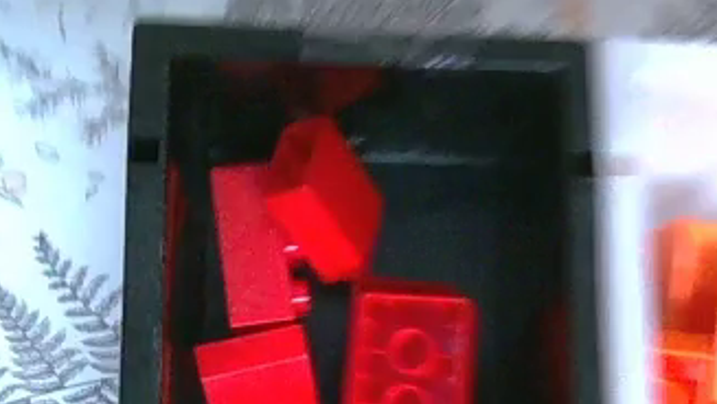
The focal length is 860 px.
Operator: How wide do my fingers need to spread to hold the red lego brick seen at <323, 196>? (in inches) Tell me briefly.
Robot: Width-wise, the red lego brick seen at <323, 196> comes in at 1.8 inches.
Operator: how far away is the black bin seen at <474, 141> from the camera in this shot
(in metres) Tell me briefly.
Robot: The camera sees the black bin seen at <474, 141> at a depth of 0.279 metres.
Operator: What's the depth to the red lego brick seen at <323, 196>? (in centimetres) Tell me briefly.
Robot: Measured from the camera, the red lego brick seen at <323, 196> is 24.3 centimetres away.
